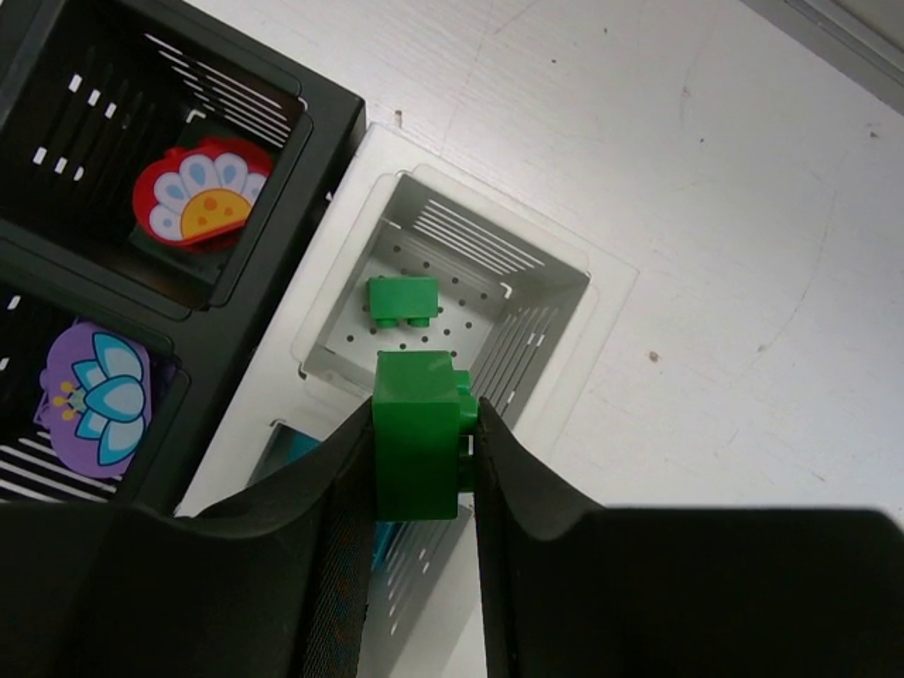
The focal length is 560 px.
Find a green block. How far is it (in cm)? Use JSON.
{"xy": [410, 300], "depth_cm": 25.7}
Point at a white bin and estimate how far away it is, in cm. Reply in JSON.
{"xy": [531, 297], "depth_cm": 25.6}
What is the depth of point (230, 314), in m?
0.177
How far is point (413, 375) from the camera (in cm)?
14.0
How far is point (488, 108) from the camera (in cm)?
31.5
